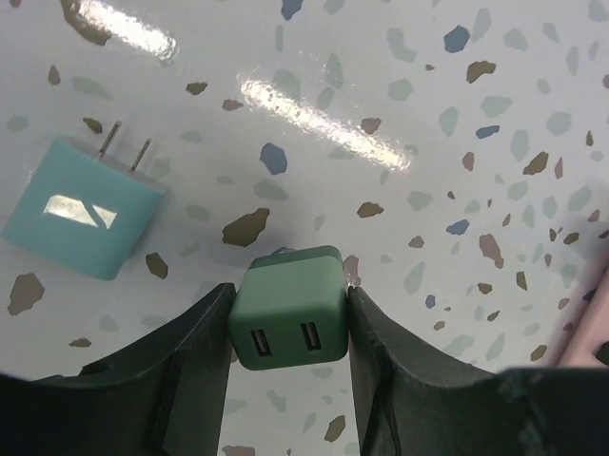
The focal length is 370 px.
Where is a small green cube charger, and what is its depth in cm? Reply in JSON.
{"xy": [288, 299], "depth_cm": 12.4}
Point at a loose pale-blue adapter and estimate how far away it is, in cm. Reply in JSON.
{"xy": [81, 204], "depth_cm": 13.7}
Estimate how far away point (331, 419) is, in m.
0.23
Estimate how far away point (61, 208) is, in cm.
13.4
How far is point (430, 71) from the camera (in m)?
0.19
